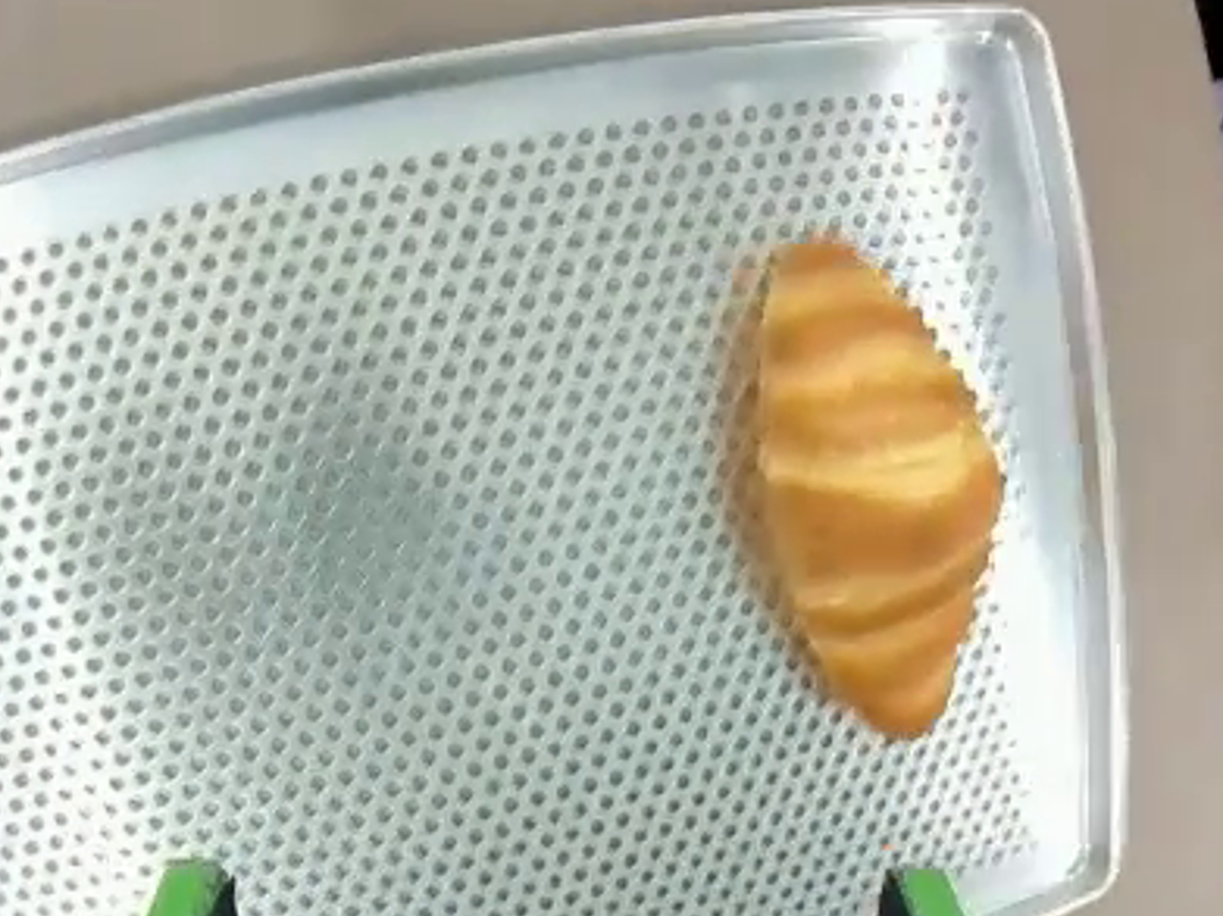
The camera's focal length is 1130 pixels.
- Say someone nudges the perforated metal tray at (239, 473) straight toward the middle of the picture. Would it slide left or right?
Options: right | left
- right
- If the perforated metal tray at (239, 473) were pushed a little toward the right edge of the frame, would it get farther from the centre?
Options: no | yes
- no
